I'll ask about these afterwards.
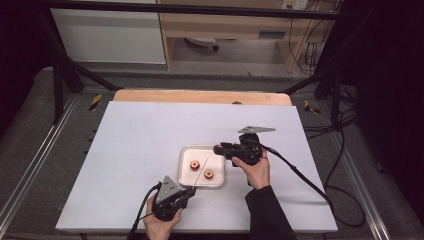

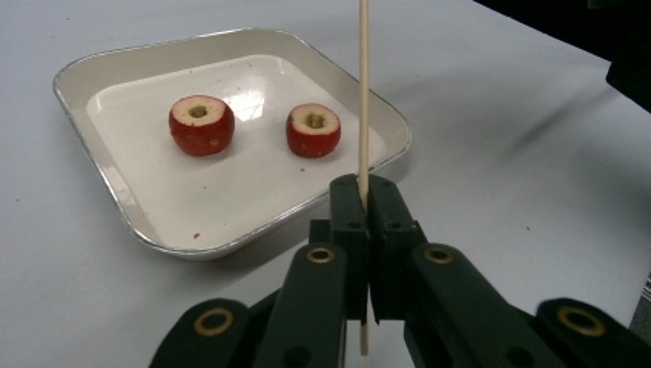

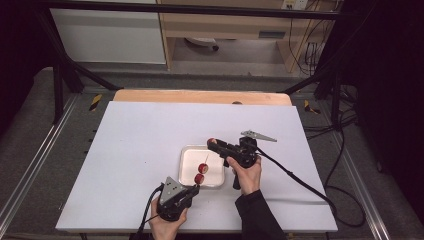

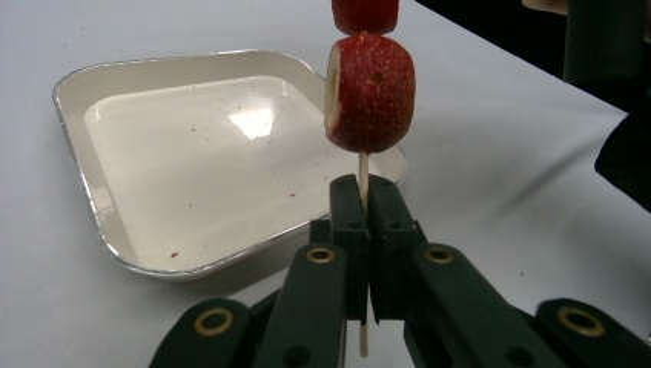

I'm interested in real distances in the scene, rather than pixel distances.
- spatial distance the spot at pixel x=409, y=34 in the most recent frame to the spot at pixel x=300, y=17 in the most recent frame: 132 mm
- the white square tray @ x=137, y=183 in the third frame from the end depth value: 152 mm
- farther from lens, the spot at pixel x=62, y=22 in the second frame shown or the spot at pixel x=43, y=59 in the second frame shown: the spot at pixel x=62, y=22 in the second frame shown
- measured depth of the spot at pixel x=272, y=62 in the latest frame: 247 mm
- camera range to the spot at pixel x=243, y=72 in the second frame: 227 mm
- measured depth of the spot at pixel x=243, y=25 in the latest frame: 314 mm
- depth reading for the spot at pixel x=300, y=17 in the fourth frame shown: 360 mm
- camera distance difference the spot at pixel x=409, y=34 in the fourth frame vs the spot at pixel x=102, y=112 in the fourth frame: 210 mm
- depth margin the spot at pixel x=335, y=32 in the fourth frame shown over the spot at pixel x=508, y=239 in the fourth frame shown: 165 mm
